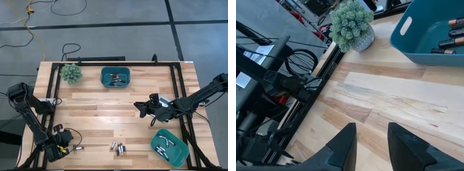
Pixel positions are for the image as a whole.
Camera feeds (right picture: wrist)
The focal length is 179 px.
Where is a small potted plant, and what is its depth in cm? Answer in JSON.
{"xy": [352, 23], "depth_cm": 49.2}
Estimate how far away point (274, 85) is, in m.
0.565
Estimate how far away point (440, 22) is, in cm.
40.0
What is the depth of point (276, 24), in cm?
219.6
